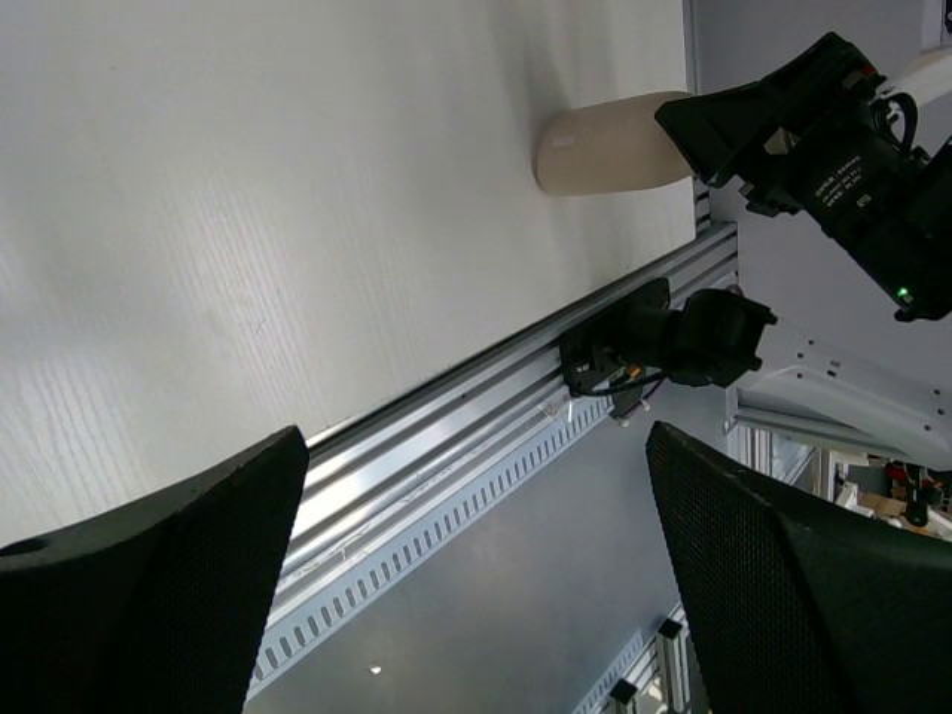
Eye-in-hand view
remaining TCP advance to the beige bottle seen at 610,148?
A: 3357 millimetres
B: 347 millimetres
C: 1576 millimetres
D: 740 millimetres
B
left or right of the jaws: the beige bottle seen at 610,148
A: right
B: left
A
